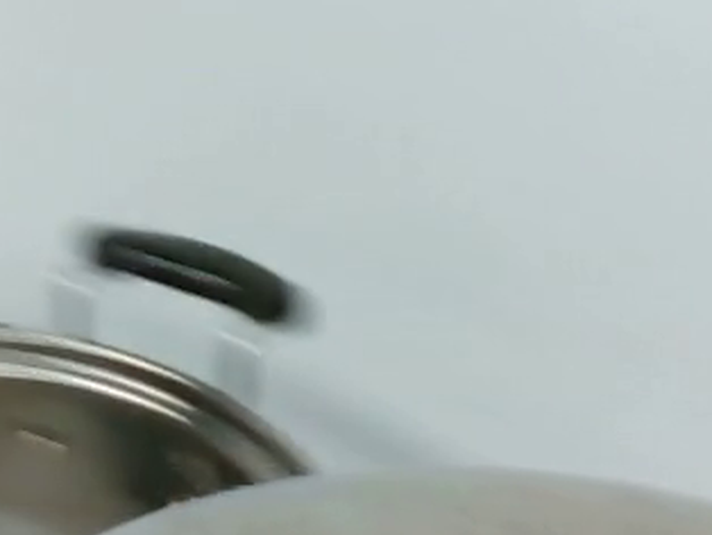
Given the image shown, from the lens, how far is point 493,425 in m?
0.54

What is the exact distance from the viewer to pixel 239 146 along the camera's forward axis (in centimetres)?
56.3

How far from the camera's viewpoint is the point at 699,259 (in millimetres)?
466

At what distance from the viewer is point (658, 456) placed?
498 millimetres

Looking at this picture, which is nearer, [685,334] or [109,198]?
[685,334]

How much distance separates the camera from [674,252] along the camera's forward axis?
470 mm

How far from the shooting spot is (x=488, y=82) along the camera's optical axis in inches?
19.36

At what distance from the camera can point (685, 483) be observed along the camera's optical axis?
19.45 inches

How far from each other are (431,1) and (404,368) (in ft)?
0.48

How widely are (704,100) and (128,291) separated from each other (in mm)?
285

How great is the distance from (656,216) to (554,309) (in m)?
0.05

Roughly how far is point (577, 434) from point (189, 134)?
0.654ft

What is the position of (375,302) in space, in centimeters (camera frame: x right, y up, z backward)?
(0.8, -1.4, -55.1)

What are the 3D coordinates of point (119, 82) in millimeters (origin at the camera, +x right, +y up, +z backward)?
(-101, 79, -583)

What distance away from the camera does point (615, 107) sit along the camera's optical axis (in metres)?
0.47

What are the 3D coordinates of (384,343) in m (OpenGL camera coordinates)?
(0.011, -0.031, -0.555)

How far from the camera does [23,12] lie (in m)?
0.60

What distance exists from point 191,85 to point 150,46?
0.081ft
